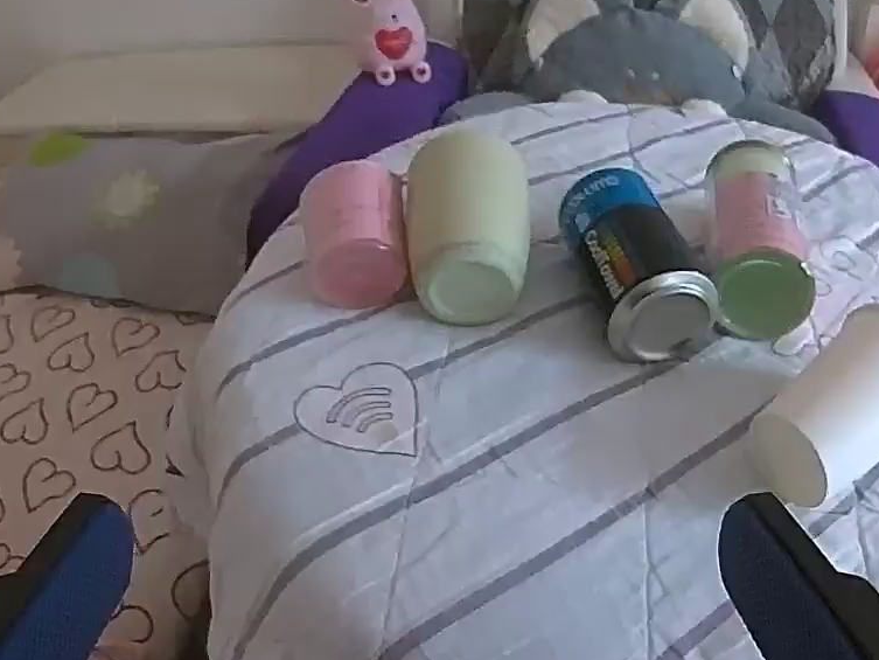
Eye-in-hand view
[request] Which direction, right or left, would a robot push the striped white cloth located at column 472, row 618 to get it to the green lid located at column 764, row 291?
[reply] right
[request] Using the wrist camera's axes, express the position of the pink cup located at column 349, row 207 relative to the white paper cup located at column 874, row 387 as left/right, up/down and forward/back distances. (in millimeters)
[reply] left: 252 millimetres; up: 94 millimetres; forward: 140 millimetres
[request] Does the pink cup located at column 349, row 207 stay within the width that fits between gripper fingers opened to 30 millimetres? Answer yes or no.
[reply] no
[request] Seen from the camera, does the pink cup located at column 349, row 207 have to move closer or farther to get over to the striped white cloth located at column 472, row 618?
[reply] closer
